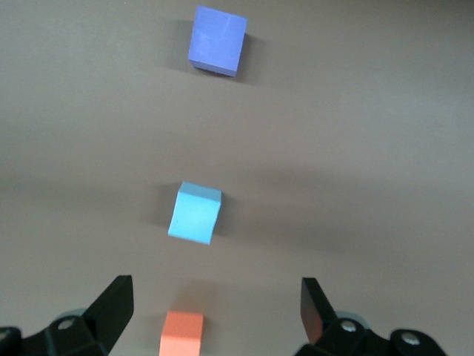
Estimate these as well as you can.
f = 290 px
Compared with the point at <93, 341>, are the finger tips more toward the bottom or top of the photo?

Top

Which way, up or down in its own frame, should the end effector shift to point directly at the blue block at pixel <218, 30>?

Up

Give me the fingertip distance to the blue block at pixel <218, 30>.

Roughly 11.4 inches

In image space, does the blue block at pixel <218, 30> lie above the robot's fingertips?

Yes

